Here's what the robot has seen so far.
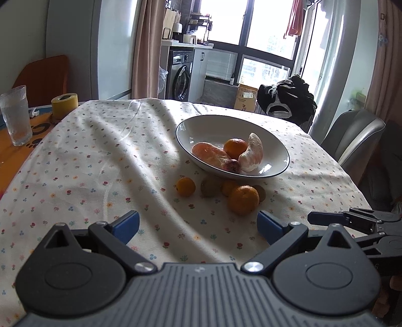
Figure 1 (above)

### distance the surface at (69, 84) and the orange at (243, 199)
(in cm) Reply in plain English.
Just about 111.0 centimetres.

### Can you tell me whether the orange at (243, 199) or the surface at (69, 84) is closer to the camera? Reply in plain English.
The orange at (243, 199), it seems.

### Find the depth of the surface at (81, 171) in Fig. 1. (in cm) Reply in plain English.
24.9 centimetres.

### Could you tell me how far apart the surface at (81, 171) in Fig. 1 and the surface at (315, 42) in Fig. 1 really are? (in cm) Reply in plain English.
Just about 238.3 centimetres.

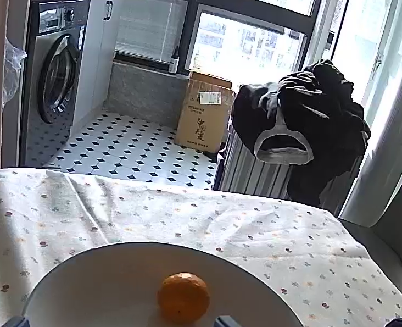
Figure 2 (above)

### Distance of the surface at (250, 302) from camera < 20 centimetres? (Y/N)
N

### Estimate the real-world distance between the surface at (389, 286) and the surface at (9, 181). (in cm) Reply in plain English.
About 46.1 centimetres apart.

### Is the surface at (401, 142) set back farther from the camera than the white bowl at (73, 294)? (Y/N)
Y

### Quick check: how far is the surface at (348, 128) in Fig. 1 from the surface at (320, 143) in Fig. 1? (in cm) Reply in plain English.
I get 29.1 centimetres.

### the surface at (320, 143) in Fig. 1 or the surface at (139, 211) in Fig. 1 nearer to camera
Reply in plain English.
The surface at (139, 211) in Fig. 1 is in front.

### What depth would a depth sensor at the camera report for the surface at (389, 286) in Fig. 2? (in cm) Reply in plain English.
Close to 45.0 centimetres.

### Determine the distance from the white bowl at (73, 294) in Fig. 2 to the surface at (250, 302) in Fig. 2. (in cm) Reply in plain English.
It comes to 14.1 centimetres.

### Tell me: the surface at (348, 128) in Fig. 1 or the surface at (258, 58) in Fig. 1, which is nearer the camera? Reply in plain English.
the surface at (348, 128) in Fig. 1

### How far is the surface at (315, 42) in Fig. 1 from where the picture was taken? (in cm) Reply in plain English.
Close to 143.4 centimetres.

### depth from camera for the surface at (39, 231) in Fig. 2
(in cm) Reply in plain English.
Its depth is about 36.0 centimetres.

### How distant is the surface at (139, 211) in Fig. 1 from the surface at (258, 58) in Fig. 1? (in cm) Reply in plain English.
They're about 283.0 centimetres apart.

